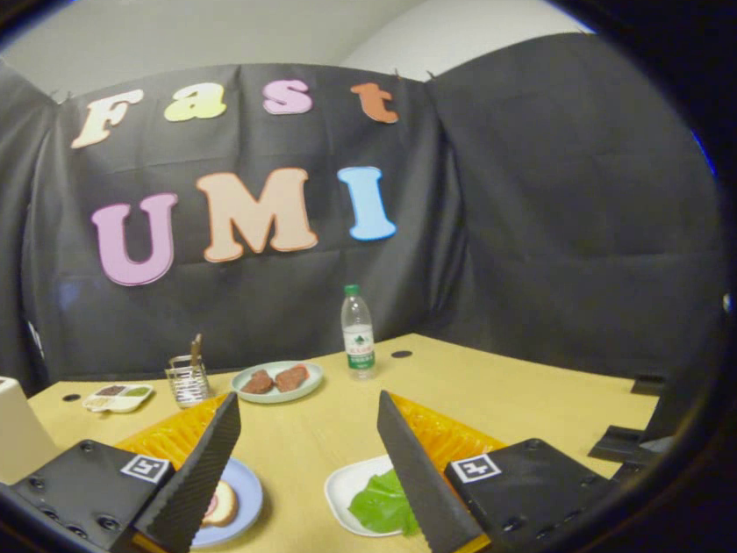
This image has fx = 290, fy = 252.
Operator: Would you say pixel (461, 118) or pixel (363, 421) is farther from the camera?
(A) pixel (461, 118)
(B) pixel (363, 421)
Robot: A
Operator: Would you say pixel (538, 209) or pixel (159, 226) is farther from the camera?
(A) pixel (538, 209)
(B) pixel (159, 226)
Robot: A
Operator: Would you say pixel (188, 455) or pixel (431, 423) is farther from the camera?
(A) pixel (431, 423)
(B) pixel (188, 455)
Robot: A
Operator: pixel (382, 111) further than 2500mm from cam
(A) No
(B) Yes
Robot: A
Operator: What distance is there between pixel (382, 111) and pixel (431, 423)?
(A) 2188mm
(B) 3282mm
(C) 1458mm
(D) 4923mm
Robot: C
